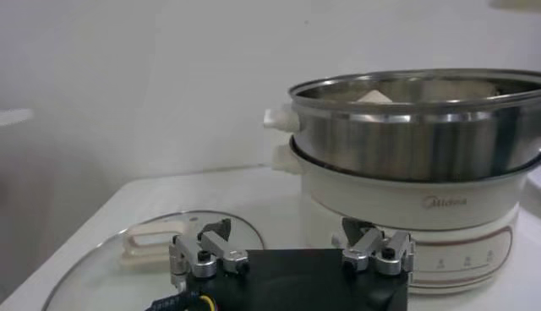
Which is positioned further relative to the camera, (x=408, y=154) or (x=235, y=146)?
(x=235, y=146)

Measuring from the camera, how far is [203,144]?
678mm

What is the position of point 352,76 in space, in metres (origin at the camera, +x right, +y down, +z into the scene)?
(0.134, -0.139, 0.471)

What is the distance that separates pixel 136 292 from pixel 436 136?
0.39 m

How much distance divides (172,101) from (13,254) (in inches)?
25.30

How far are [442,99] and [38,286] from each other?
0.65m

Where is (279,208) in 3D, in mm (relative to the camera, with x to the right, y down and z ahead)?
(11, 93, 514)

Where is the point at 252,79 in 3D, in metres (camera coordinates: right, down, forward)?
(-0.047, -0.178, 0.626)

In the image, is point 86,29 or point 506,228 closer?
point 506,228

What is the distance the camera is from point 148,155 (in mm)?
681

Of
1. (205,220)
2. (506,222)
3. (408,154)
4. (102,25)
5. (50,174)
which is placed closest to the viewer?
(408,154)

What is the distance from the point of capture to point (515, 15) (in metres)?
0.61

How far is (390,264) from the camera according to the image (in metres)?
0.15

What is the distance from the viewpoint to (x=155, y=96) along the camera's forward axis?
0.63 m

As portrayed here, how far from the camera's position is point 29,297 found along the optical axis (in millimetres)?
364

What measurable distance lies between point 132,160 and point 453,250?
67.5 cm

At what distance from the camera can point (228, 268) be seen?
6.16 inches

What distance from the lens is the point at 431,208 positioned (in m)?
0.26

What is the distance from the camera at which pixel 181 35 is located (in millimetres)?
585

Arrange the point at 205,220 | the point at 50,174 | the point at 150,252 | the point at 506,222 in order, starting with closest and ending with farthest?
the point at 506,222, the point at 150,252, the point at 205,220, the point at 50,174

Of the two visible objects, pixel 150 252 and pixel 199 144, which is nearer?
pixel 150 252

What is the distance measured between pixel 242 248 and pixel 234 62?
0.40 m

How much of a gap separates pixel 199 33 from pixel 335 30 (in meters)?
0.29
